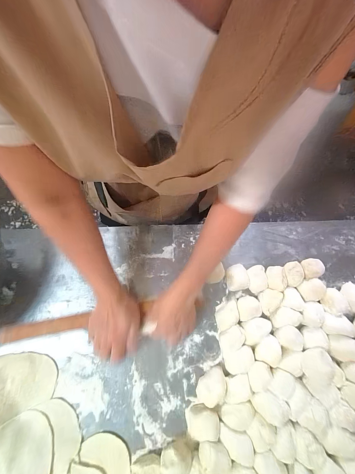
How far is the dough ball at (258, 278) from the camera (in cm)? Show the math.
Edges: (255, 265), (258, 294)
Real span ≈ 6.4 cm
Span in pixels = √((258 − 255)² + (294 − 265)²) = 29 px
Focal length ≈ 200 px
Depth = focal length × real span / span in pixels = 200 × 6.4 / 29 = 44.1 cm
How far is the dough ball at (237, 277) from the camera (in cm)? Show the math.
Edges: (237, 263), (237, 291)
Real span ≈ 6.0 cm
Span in pixels = 291 − 263 = 28 px
Depth = focal length × real span / span in pixels = 200 × 6.0 / 28 = 42.9 cm
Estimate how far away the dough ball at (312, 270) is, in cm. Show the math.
Edges: (302, 267), (325, 267)
Real span ≈ 5.2 cm
Span in pixels = 325 − 302 = 23 px
Depth = focal length × real span / span in pixels = 200 × 5.2 / 23 = 45.2 cm
